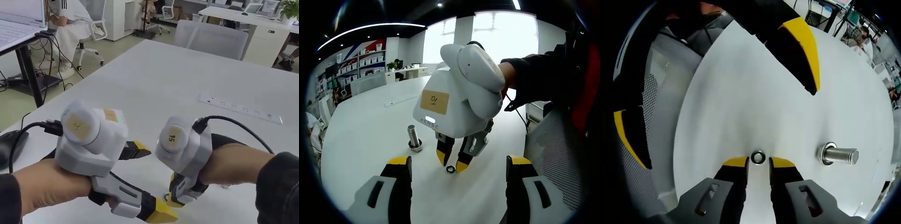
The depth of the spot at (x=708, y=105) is 14.1 centimetres.
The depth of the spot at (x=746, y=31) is 19.2 centimetres.
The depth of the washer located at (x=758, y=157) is 12.1 centimetres.
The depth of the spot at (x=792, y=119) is 13.3 centimetres.
